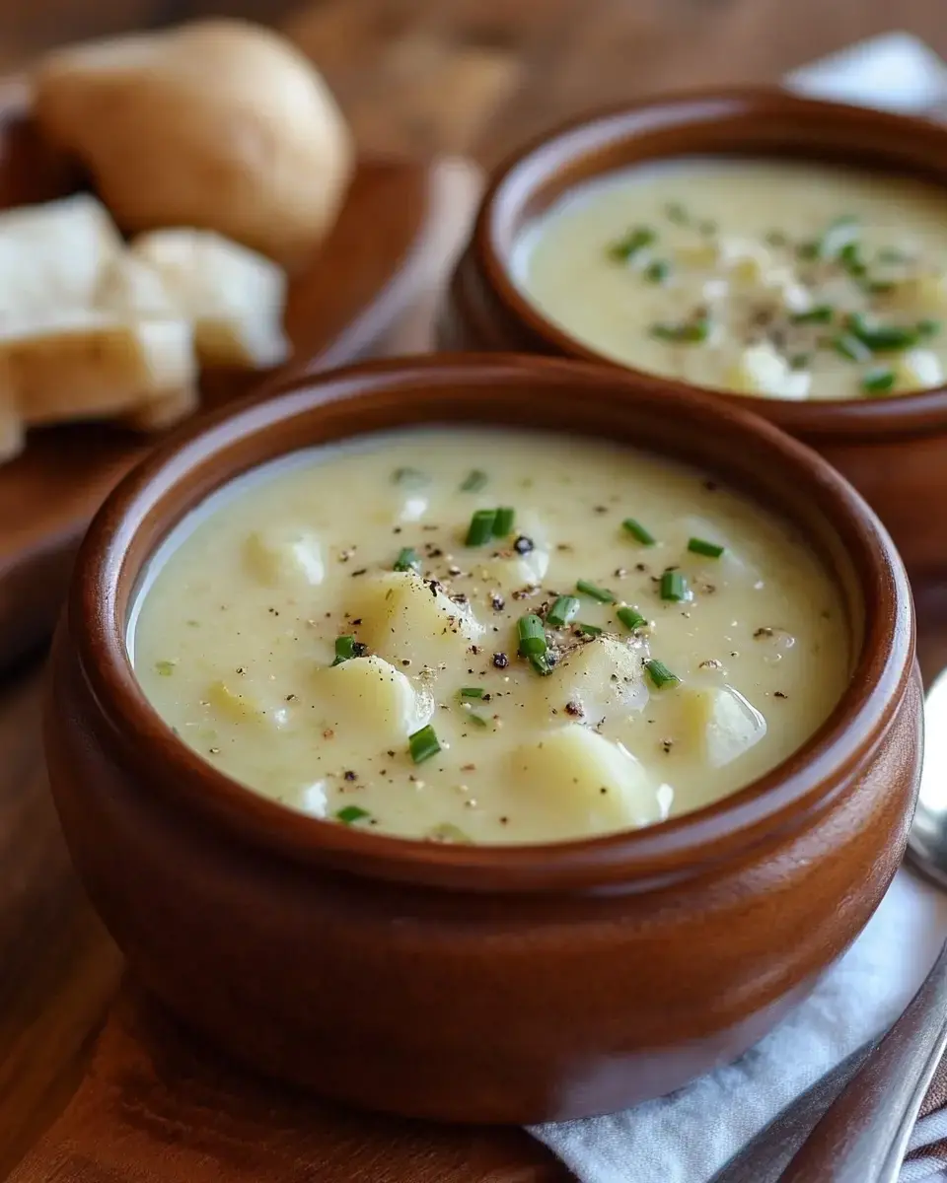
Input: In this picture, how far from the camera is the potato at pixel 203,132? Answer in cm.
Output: 62.5
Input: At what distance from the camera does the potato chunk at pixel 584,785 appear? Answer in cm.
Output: 40.6
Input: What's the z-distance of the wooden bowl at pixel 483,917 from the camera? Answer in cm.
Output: 38.0
